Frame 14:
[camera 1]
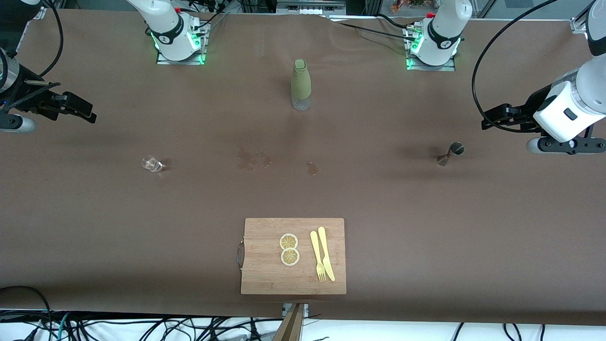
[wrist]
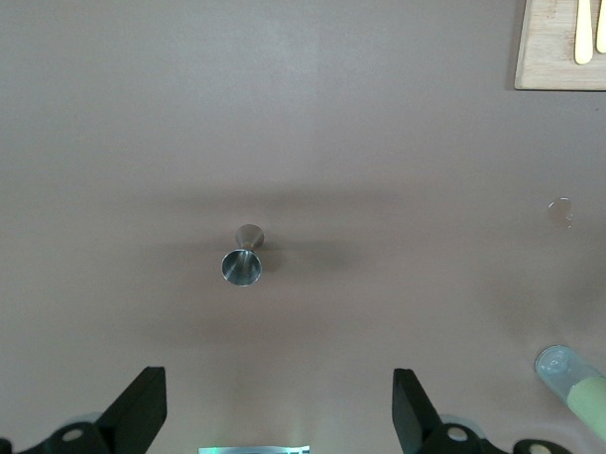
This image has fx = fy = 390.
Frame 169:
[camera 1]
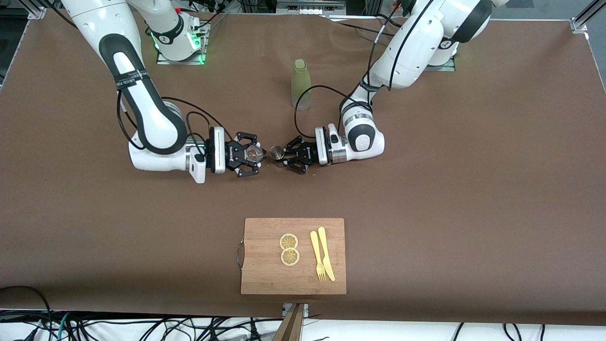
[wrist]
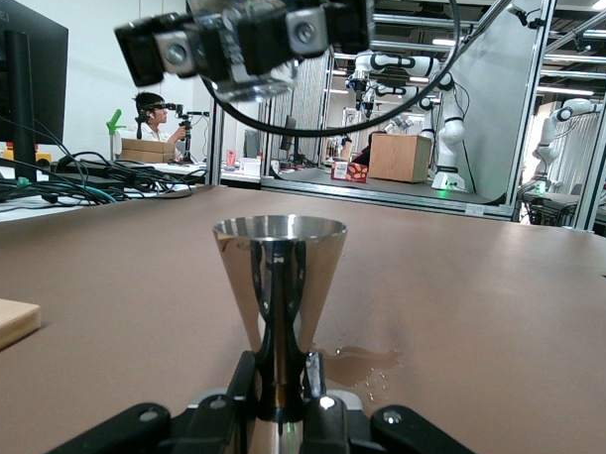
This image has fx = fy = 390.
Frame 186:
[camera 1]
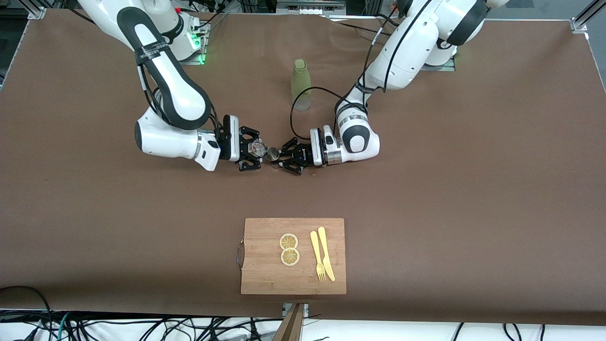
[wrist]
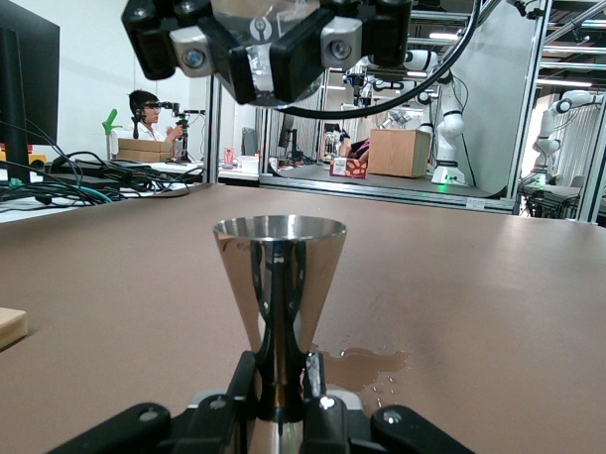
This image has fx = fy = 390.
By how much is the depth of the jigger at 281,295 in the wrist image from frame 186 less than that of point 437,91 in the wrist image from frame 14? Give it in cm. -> 41.2 centimeters
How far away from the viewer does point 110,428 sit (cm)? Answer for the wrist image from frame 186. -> 10.4 centimeters
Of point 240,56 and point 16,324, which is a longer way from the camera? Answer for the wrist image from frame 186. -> point 16,324
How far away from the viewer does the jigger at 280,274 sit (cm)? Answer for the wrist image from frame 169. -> 10.5 centimeters
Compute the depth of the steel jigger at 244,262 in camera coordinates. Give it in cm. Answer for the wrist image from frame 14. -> 46.5 centimeters
